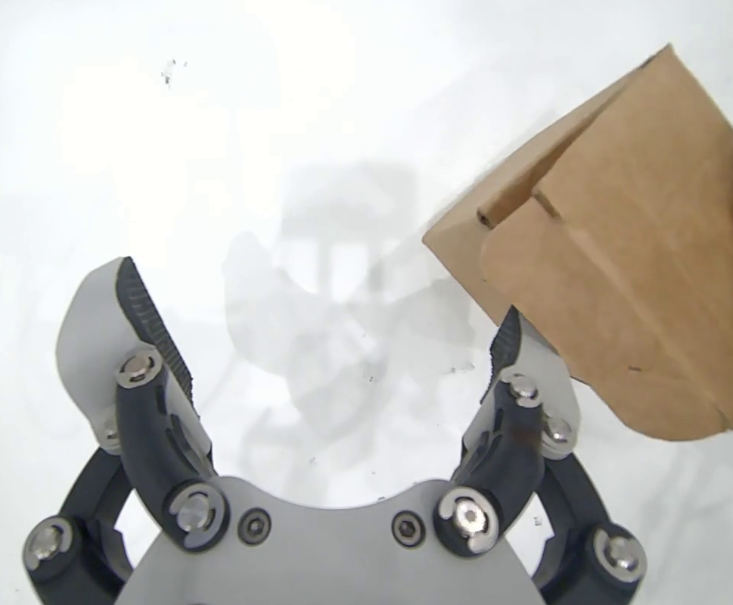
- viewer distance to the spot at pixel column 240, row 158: 0.179 metres
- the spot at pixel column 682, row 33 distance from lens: 0.188 metres
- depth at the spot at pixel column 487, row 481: 0.072 metres
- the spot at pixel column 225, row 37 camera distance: 0.174 metres
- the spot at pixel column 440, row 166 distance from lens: 0.186 metres
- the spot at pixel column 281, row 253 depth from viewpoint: 0.185 metres
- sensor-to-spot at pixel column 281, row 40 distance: 0.176 metres
